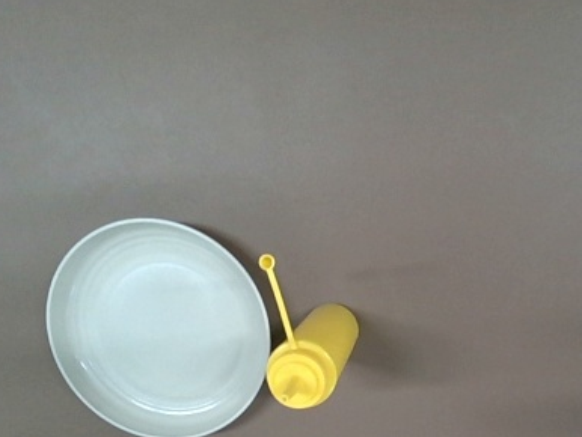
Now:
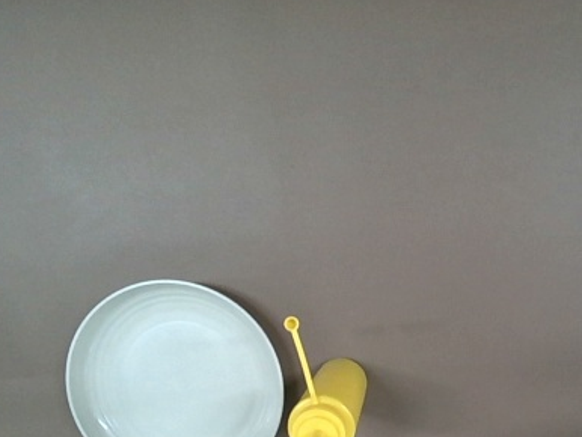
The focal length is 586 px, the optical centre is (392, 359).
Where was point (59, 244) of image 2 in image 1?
[34, 180]
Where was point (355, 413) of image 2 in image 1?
[338, 360]
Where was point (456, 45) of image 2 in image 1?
out of view
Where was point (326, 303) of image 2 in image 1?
[315, 245]
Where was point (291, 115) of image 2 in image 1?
[276, 36]
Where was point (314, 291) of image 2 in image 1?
[302, 232]
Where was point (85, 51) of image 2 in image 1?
out of view
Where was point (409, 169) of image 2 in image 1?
[403, 97]
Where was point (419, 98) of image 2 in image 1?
[415, 17]
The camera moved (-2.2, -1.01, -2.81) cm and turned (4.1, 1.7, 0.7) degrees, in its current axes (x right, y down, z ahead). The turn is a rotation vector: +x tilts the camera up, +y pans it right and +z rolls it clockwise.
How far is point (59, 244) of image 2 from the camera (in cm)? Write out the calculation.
Match in image 1: (34, 180)
Lens distortion: small
Without the rotation = (34, 180) rotated by (-4.1, -1.7, -0.7) degrees = (15, 227)
Shift in x = 15 - 59 = -44 px
Pixels from centre = 15 - 392 = -377 px
Depth = (focal length * move right - pixels from centre * move ahead) / shift = (586 * (-2.2) - (-377) * (-2.81)) / (-44) = (-1289.2 - 1059.37) / (-44) = -2348.57 / (-44) = 53.4 cm
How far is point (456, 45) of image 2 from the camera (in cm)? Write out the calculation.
Match in image 1: out of view, so can't triangulate
Depth by eye ≈ 48.8 cm
